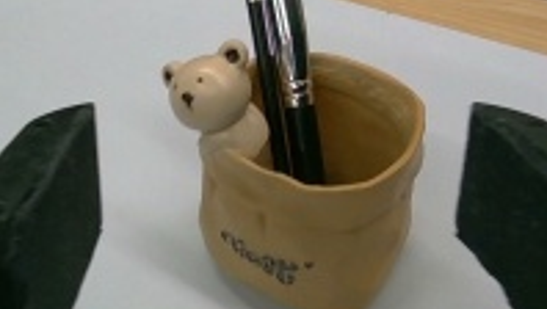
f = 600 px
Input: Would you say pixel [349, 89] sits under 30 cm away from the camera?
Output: Yes
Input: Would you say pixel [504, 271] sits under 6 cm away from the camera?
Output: No
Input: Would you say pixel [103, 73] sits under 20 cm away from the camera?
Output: No
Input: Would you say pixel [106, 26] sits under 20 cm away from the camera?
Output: No
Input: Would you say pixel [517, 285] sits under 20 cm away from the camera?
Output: Yes
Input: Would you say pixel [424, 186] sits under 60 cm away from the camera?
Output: Yes
